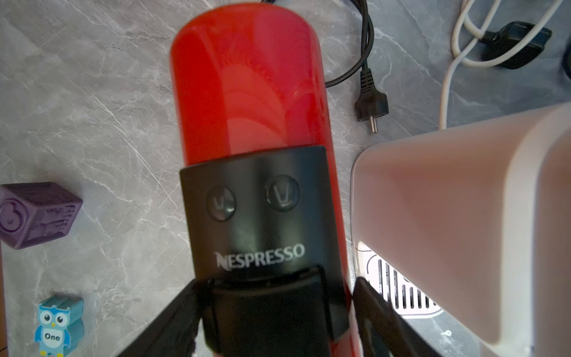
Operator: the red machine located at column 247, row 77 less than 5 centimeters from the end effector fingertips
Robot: no
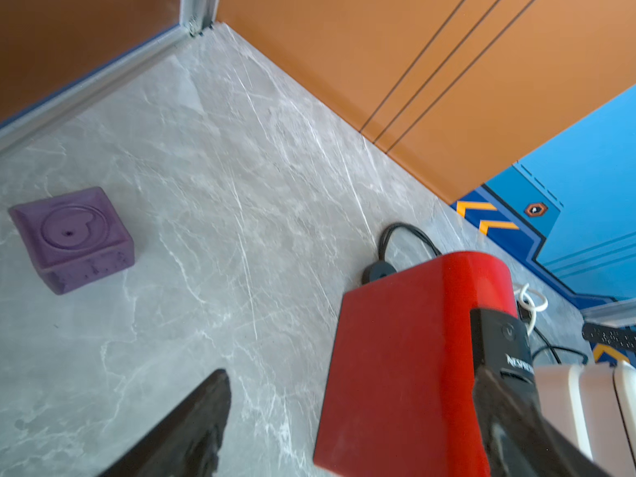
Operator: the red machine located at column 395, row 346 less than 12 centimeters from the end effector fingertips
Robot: no
